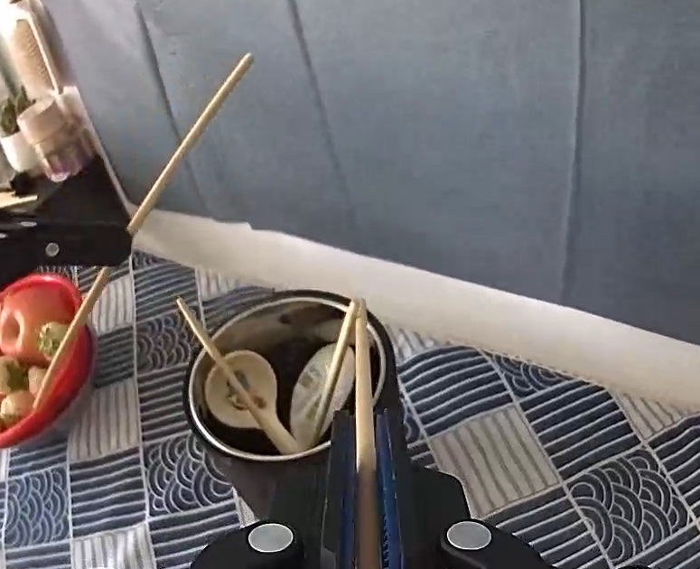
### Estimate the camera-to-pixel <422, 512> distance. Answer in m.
~0.088 m

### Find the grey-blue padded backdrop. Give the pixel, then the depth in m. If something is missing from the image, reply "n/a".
<535, 52>, 0.312 m

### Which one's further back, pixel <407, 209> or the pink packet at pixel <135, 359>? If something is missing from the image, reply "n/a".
n/a

